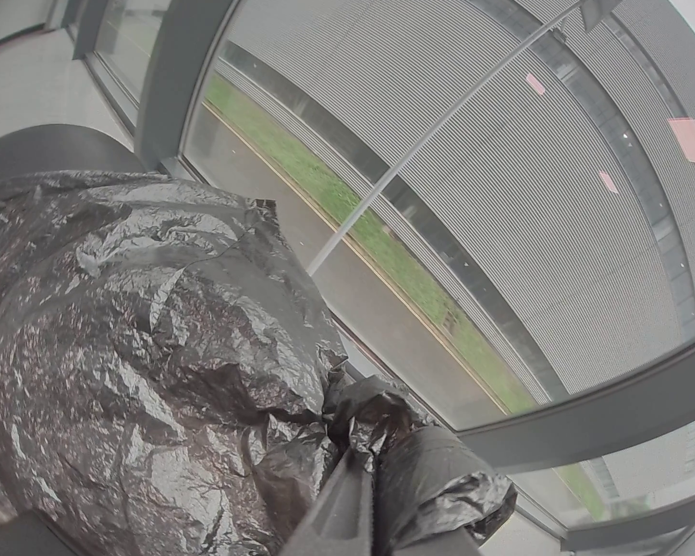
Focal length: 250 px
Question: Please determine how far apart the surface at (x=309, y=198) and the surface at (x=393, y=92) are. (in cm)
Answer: 30.2 cm

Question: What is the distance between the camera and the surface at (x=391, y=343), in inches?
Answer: 27.4 in

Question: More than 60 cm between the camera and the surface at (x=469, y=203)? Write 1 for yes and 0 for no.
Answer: 0

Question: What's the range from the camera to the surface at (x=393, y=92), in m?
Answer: 0.418 m

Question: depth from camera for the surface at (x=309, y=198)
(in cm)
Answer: 60.8 cm

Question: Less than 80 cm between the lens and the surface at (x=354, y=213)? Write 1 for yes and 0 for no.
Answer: 1

